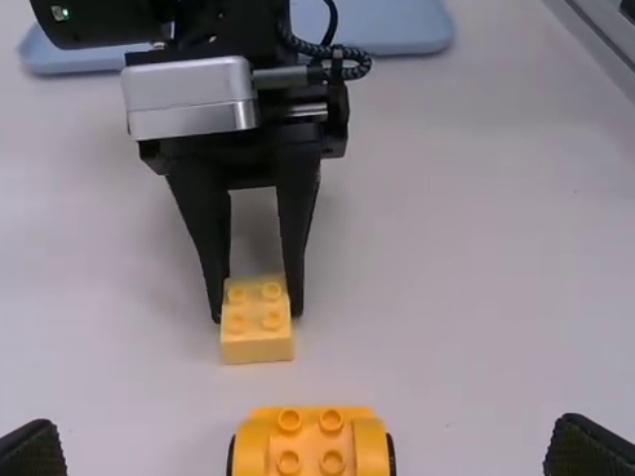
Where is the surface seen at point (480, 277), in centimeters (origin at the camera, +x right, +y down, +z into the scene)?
(8.7, 2.2, 27.2)

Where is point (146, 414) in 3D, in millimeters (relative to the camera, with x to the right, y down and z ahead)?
(-76, 79, 218)

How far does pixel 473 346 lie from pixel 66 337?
7.92 inches

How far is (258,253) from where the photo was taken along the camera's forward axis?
286 millimetres

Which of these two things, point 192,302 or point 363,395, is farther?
point 192,302

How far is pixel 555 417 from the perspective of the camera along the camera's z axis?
217mm

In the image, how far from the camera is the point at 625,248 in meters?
0.29

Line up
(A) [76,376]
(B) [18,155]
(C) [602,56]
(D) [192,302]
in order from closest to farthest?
(A) [76,376], (D) [192,302], (B) [18,155], (C) [602,56]

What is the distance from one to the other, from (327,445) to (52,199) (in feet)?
0.80

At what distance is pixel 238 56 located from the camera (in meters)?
0.17

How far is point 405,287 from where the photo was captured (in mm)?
268

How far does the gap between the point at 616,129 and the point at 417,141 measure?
14.4 cm

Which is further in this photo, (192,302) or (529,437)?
(192,302)

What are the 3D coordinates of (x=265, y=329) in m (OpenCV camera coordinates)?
(-0.024, 0.042, 0.229)

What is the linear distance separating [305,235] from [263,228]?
7.1cm

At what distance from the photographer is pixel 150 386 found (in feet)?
0.75

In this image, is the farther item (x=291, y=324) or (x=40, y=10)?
(x=291, y=324)

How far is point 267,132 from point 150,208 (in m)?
0.13

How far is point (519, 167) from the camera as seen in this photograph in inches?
13.30

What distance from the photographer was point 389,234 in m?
0.29

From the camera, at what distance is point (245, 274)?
275 mm

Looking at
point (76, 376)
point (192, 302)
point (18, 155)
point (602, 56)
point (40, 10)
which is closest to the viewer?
point (40, 10)

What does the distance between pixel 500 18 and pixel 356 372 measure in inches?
16.07
